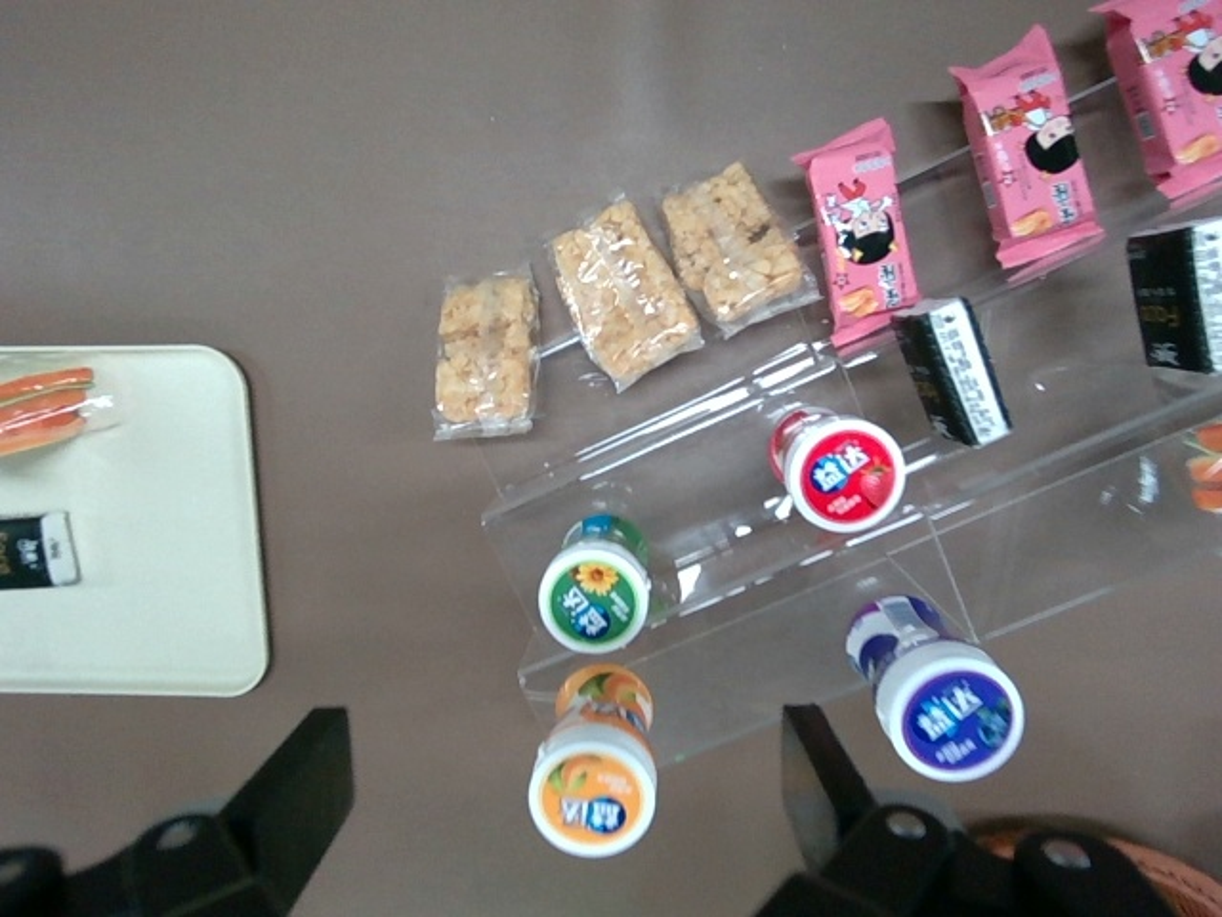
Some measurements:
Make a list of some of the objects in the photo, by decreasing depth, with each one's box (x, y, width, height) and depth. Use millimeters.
- white tray: [0, 346, 269, 349]; 553 mm
- clear acrylic display stand: [481, 82, 741, 682]; 507 mm
- wrapped peanut bar: [433, 273, 105, 166]; 481 mm
- wrapped peanut bar: [550, 201, 153, 191]; 474 mm
- wrapped peanut bar: [661, 162, 156, 174]; 456 mm
- pink snack bag: [792, 118, 128, 230]; 429 mm
- pink snack bag: [951, 25, 151, 244]; 420 mm
- green label jar: [538, 514, 111, 139]; 368 mm
- black small box: [892, 298, 120, 149]; 365 mm
- black small box: [1127, 220, 95, 153]; 360 mm
- orange label jar: [529, 663, 128, 195]; 317 mm
- blue label jar: [846, 596, 179, 185]; 305 mm

